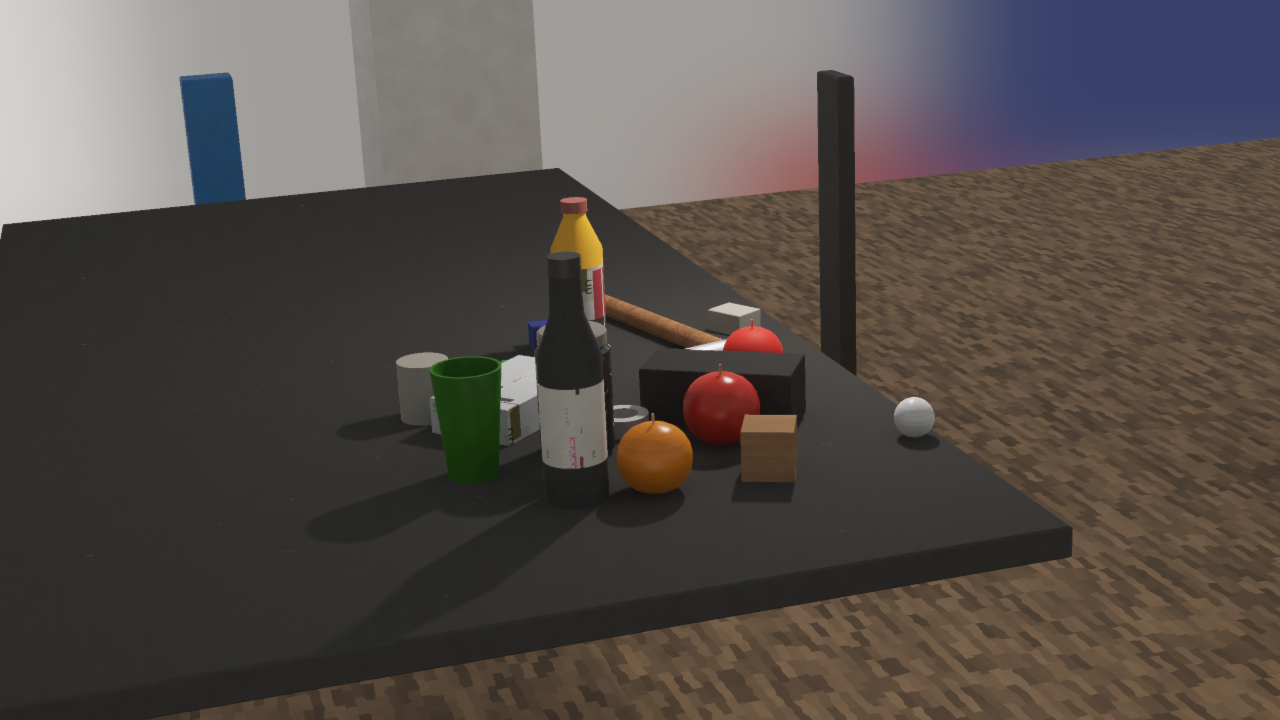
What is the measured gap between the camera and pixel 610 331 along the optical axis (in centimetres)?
217.3

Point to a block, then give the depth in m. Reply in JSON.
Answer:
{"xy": [732, 318], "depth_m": 2.125}

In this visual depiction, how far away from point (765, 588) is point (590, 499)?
0.23 metres

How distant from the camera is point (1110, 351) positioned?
4.69m

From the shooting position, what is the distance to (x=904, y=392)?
444.4cm

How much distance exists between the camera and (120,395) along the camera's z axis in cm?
201.5

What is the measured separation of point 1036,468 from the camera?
3913 millimetres

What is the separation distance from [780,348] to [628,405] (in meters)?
0.20

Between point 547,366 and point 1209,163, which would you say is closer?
point 547,366

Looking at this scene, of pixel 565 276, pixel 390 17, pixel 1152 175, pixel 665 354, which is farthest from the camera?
pixel 1152 175

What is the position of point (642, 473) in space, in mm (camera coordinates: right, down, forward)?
(2, 103, 1627)

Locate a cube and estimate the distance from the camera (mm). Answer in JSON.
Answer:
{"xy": [769, 448], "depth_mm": 1663}

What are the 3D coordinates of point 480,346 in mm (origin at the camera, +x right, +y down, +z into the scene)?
(-191, -16, 2137)

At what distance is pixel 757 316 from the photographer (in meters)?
2.14

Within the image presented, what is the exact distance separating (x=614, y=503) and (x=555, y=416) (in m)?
0.10

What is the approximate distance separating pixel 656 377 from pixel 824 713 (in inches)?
49.40

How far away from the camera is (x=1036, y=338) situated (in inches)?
190.09

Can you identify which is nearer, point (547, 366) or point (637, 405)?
point (547, 366)

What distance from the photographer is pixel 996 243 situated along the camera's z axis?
5847mm
